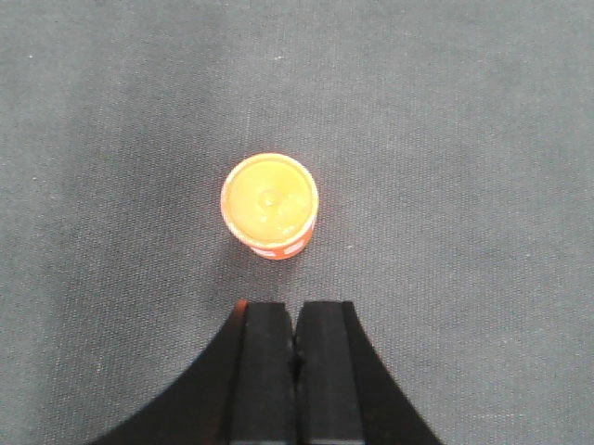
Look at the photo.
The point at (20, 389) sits 28cm from the camera.
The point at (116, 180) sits 30cm from the camera.
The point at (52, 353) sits 28cm from the camera.
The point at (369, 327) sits 28cm from the camera.
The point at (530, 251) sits 28cm from the camera.
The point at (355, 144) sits 30cm from the camera.
